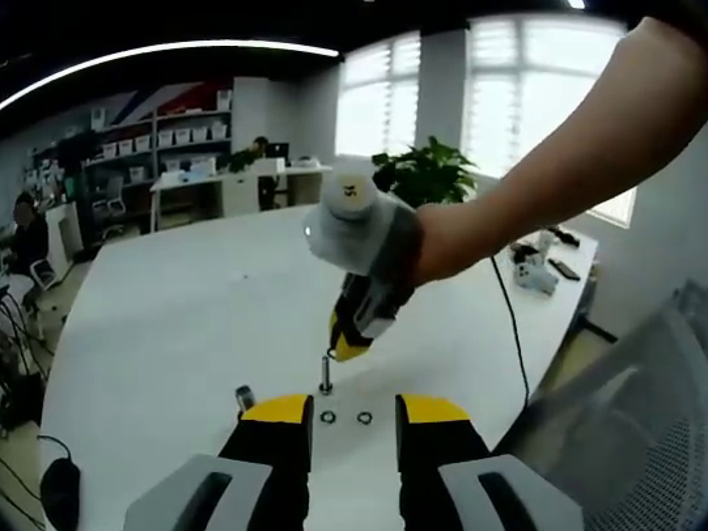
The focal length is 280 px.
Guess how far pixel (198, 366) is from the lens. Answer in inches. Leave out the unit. 13.5
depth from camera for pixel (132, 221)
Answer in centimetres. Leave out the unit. 344.6
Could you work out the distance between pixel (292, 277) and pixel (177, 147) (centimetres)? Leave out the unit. 508.8
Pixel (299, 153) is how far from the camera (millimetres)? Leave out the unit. 5383
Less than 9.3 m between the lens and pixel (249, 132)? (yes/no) Yes
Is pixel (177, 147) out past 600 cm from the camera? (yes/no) No
